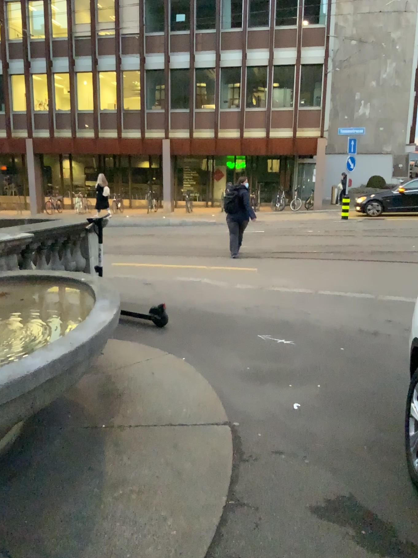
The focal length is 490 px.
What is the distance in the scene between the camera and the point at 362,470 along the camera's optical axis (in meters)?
2.69

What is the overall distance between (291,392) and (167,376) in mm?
969

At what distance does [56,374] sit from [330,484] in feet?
4.96

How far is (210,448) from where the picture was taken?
9.45 feet

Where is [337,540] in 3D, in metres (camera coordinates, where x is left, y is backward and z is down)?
(-0.57, -2.19, 1.16)

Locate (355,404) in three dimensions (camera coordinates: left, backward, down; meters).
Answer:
(-1.02, -3.42, 0.87)

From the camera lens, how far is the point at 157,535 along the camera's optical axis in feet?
7.16

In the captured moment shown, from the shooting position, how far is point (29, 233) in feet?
14.8

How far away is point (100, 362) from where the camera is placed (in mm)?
4096

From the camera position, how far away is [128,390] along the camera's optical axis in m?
3.61

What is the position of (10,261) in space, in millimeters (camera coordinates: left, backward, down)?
(1613, -3979, -142)

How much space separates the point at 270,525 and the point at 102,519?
30.4 inches

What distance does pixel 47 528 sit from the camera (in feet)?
7.23

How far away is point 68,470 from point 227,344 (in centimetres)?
220

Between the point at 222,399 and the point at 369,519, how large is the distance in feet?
4.52

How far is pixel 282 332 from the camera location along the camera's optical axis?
16.0ft

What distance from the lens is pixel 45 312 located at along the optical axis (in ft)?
13.5

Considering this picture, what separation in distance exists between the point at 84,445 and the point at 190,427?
0.66 m
